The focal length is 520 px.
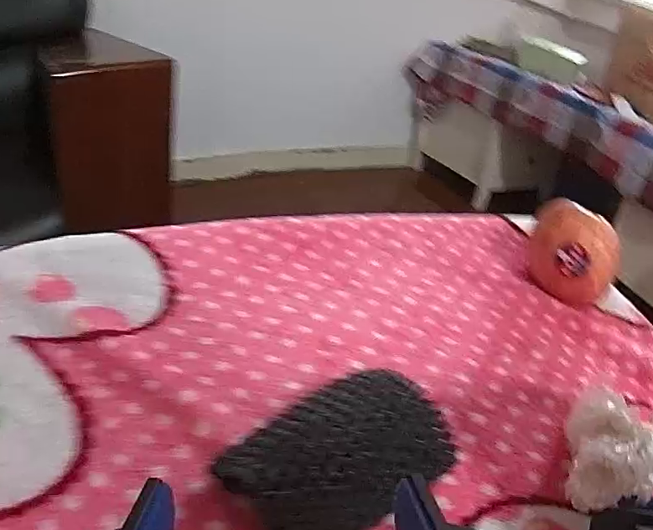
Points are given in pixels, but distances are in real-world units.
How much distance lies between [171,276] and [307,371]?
112 mm

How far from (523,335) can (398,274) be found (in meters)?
0.097

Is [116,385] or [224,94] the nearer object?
[116,385]

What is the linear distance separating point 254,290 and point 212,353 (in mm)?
63

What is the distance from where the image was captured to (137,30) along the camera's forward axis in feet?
4.202

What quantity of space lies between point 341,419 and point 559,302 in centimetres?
24.4

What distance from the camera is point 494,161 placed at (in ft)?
5.644

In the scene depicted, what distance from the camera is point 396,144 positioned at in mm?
1988

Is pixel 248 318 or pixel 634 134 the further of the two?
pixel 634 134

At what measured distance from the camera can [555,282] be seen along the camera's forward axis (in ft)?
1.195

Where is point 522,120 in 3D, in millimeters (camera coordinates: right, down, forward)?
(618, -477, 1518)

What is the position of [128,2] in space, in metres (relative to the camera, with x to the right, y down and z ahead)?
(-0.514, -0.749, 1.219)

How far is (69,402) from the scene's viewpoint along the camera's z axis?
0.222m

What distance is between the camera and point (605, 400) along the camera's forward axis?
8.56 inches

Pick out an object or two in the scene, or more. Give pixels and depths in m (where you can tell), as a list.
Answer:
- pink polka-dot blanket [292,310]: 0.311 m
- black foam net sleeve [334,460]

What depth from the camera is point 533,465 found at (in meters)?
0.237

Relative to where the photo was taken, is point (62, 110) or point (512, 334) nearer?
point (512, 334)

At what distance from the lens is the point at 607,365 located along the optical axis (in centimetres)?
31.9
